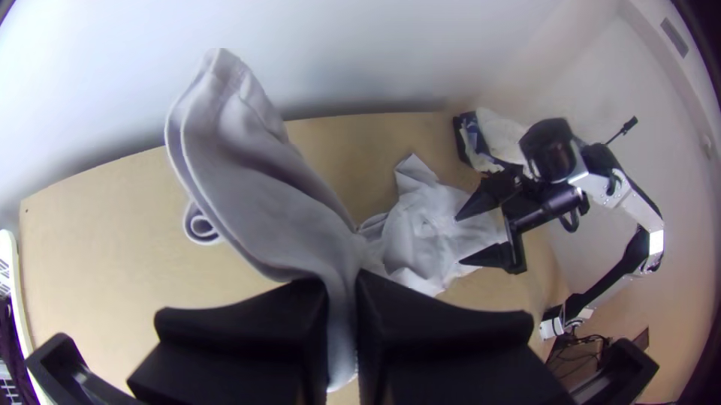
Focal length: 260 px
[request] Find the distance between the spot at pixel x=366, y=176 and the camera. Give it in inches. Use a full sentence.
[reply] The spot at pixel x=366, y=176 has a depth from the camera of 17.7 in.
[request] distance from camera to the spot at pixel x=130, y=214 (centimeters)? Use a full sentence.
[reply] From the lens, the spot at pixel x=130, y=214 is about 26.2 cm away.
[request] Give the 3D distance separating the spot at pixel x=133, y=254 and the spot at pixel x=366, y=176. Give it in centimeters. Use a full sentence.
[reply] As the crow flies, the spot at pixel x=133, y=254 to the spot at pixel x=366, y=176 is 38.7 cm.
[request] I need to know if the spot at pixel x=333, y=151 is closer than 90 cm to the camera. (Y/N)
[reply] Y.
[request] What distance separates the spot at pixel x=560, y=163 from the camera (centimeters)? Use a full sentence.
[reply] Relative to the camera, the spot at pixel x=560, y=163 sits at a depth of 23.4 cm.
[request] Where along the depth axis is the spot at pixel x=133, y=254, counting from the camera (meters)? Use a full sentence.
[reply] In this image, the depth of the spot at pixel x=133, y=254 is roughly 0.244 m.
